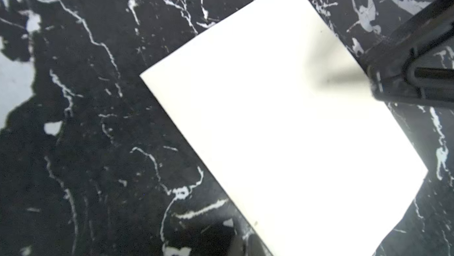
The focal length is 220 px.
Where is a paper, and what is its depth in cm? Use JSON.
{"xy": [261, 90], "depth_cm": 11.8}
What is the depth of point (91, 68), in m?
0.098
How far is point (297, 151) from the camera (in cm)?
11.8
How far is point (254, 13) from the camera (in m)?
0.126
